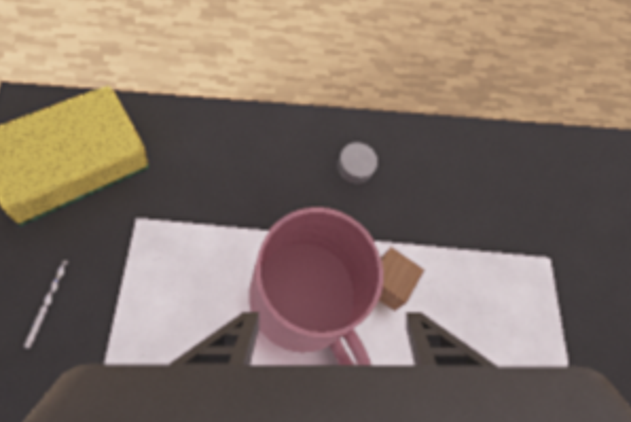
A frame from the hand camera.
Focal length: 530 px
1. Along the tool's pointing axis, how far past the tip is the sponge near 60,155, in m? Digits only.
0.274
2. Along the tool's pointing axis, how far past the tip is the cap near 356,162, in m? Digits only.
0.347
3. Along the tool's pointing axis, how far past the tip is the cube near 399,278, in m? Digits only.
0.267
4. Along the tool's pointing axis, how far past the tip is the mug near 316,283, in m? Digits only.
0.280
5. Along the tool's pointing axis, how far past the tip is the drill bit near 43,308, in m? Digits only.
0.232
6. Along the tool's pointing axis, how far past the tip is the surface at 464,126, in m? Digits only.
0.416
